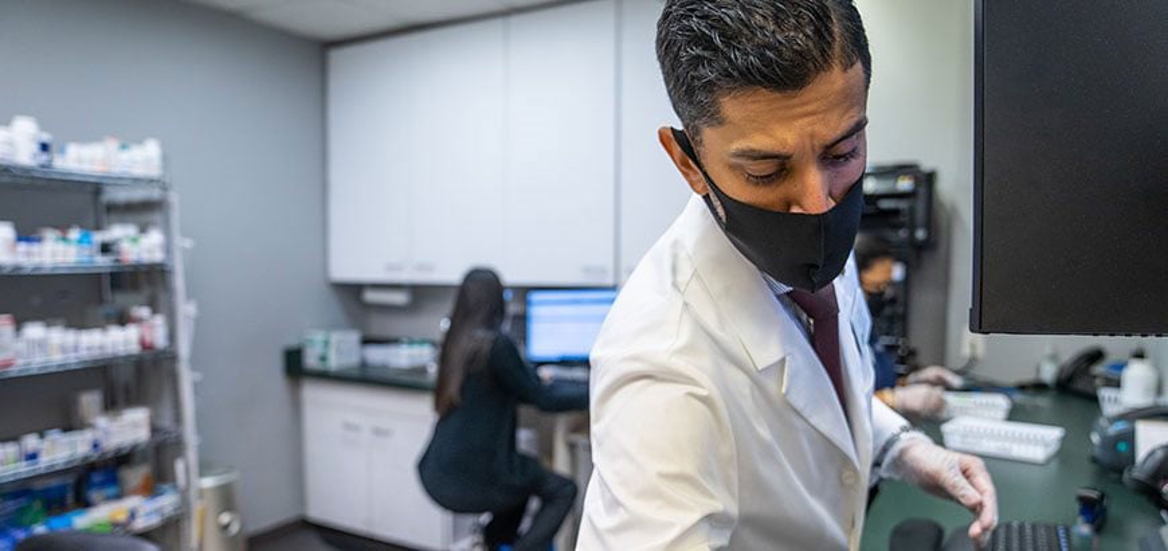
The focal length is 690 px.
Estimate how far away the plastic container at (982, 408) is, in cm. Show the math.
Edge pixels: (946, 402), (1012, 406)
Physical size ≈ 18.0 cm
Size in the image = √((1012 - 946)² + (406 - 402)²) = 66 px
Distance from the camera = focal length × physical size / size in the image = 690 × 18.0 / 66 = 188.2 cm
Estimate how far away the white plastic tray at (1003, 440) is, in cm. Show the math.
Edge pixels: (940, 431), (1061, 446)
Physical size ≈ 26.1 cm
Size in the image = √((1061 - 940)² + (446 - 431)²) = 122 px
Distance from the camera = focal length × physical size / size in the image = 690 × 26.1 / 122 = 147.6 cm
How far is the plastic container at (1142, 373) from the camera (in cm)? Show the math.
Edge pixels: (1139, 347), (1139, 407)
Physical size ≈ 15.8 cm
Size in the image = 407 - 347 = 60 px
Distance from the camera = focal length × physical size / size in the image = 690 × 15.8 / 60 = 181.7 cm
